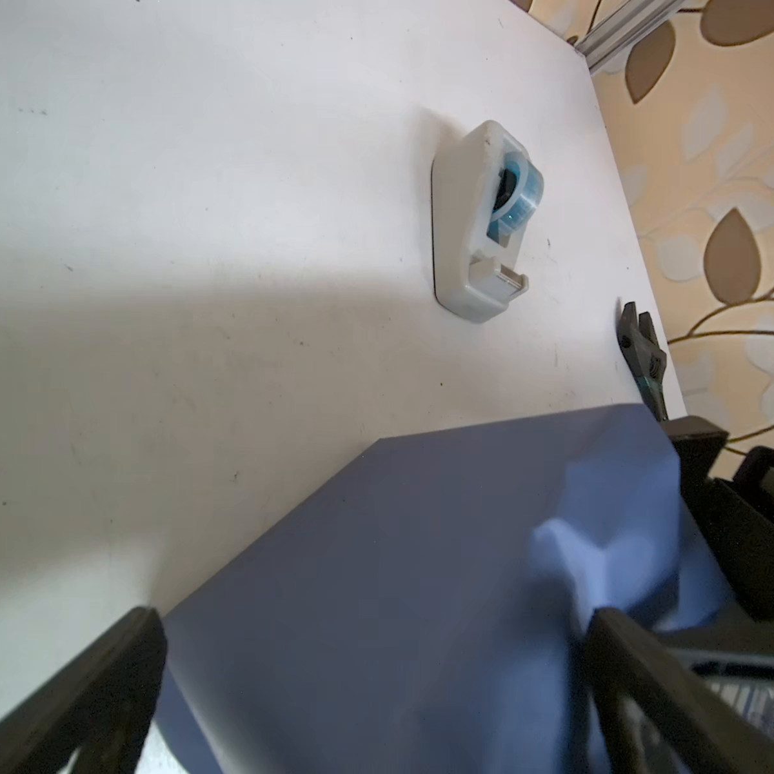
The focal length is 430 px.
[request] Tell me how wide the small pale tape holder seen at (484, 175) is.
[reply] 6.3 cm
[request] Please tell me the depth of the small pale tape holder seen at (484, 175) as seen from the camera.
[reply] 27.6 cm
